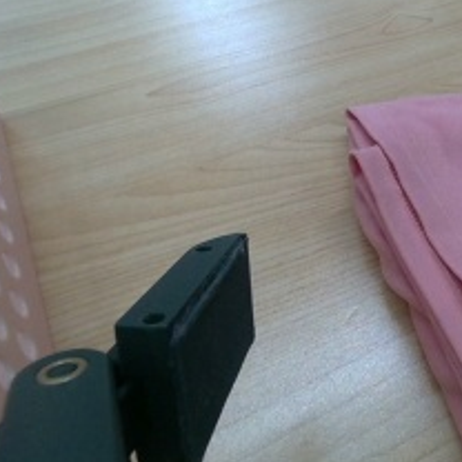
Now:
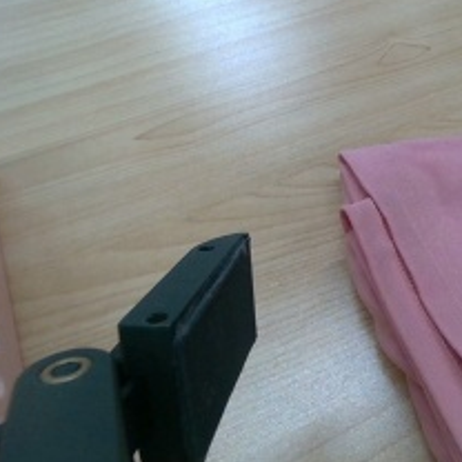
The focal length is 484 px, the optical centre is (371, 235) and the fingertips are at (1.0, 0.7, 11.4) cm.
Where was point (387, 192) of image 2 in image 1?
[393, 141]
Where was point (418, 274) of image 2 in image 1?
[423, 213]
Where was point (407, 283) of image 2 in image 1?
[413, 220]
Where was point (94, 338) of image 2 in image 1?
[110, 274]
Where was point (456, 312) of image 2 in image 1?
[460, 247]
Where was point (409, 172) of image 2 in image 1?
[414, 125]
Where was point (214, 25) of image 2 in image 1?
out of view
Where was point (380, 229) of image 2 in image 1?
[388, 173]
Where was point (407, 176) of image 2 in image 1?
[412, 128]
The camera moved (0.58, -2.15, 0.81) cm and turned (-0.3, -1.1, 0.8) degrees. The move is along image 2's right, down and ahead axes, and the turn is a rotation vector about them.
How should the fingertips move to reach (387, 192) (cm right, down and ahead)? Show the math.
In image 1: (393, 141)
Lens distortion: small
Corrected for the turn = (393, 141) rotated by (0.3, 1.1, -0.8) degrees = (401, 138)
Disparity in y = 138 - 192 = -54 px
Pixels from centre = 138 - 235 = -97 px
Depth = (focal length * move down - pixels from centre * move ahead) / disparity = (484 * (-2.15) - (-97) * 0.81) / (-54) = (-1040.6 - (-78.57)) / (-54) = -962.03 / (-54) = 17.8 cm
Right of the camera = (x - centre x) * depth / focal length = (387 - 371) * 17.8 / 484 = 0.6 cm
Down from the camera = (y - centre y) * depth / focal length = (192 - 235) * 17.8 / 484 = -1.6 cm
Offset = (right, down, depth) - fingertips = (0.6, -1.6, 17.8) - (1.0, 0.7, 11.4) = (-0.4, -2.3, 6.4) cm
Between the fingers? no
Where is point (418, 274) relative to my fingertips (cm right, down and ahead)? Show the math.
In image 1: (423, 213)
Lens distortion: small
Corrected for the turn = (423, 213) rotated by (0.3, 1.1, -0.8) degrees = (432, 210)
Disparity in y = 210 - 274 = -64 px
Pixels from centre = 210 - 235 = -25 px
Depth = (focal length * move down - pixels from centre * move ahead) / disparity = (484 * (-2.15) - (-25) * 0.81) / (-64) = (-1040.6 - (-20.25)) / (-64) = -1020.35 / (-64) = 15.9 cm
Right of the camera = (x - centre x) * depth / focal length = (418 - 371) * 15.9 / 484 = 1.5 cm
Down from the camera = (y - centre y) * depth / focal length = (274 - 235) * 15.9 / 484 = 1.3 cm
Offset = (right, down, depth) - fingertips = (1.5, 1.3, 15.9) - (1.0, 0.7, 11.4) = (0.5, 0.6, 4.5) cm
Between the fingers? no
